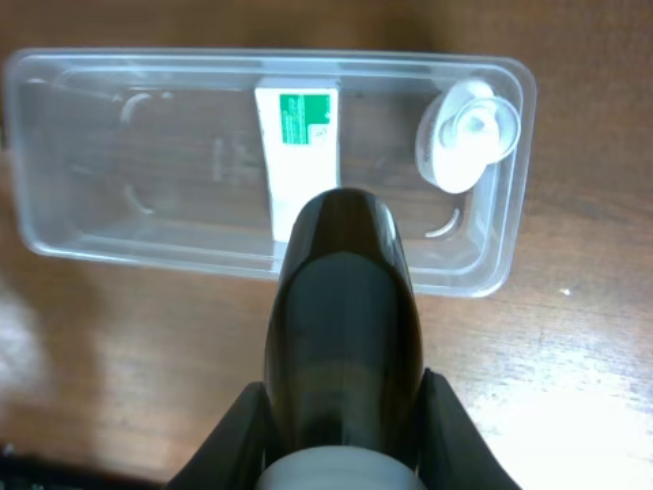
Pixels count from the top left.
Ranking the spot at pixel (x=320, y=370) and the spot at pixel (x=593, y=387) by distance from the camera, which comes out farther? the spot at pixel (x=593, y=387)
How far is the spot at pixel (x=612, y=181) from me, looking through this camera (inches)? 12.9 inches
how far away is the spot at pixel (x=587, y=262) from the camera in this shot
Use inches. 13.5 inches
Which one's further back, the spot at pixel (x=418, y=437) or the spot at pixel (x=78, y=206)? the spot at pixel (x=78, y=206)
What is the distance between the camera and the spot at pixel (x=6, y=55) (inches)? 14.9 inches
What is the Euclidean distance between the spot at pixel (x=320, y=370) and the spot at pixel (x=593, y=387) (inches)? 14.7 inches
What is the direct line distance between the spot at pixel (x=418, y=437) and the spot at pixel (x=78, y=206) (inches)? 16.2 inches
